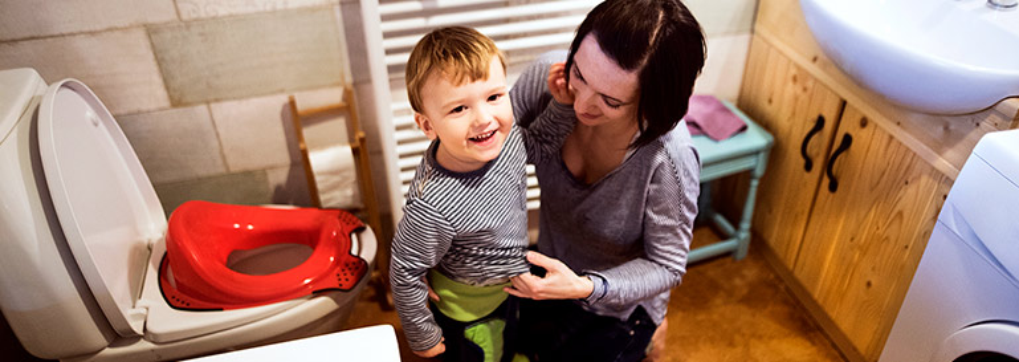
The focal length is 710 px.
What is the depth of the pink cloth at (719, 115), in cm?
180.6
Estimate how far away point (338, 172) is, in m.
1.697
